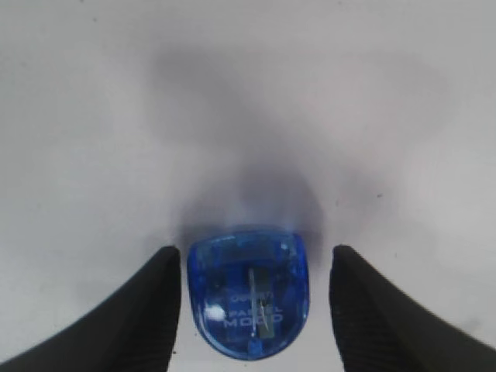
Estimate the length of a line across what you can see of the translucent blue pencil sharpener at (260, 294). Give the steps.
Real size ≈ 3.5 cm
Edges: (190, 300), (308, 291)
Size in the image = √((308 - 190)² + (300 - 291)²) = 118 px
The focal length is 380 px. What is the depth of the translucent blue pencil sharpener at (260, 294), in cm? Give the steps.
Distance from the camera = focal length · real size / size in the image = 380 · 3.5 / 118 = 11.3 cm
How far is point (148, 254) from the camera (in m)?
0.125
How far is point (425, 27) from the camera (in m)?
0.105
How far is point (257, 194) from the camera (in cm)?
12.0
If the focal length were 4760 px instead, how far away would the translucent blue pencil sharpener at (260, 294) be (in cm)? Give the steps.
Distance from the camera = focal length · real size / size in the image = 4760 · 3.5 / 118 = 141.2 cm
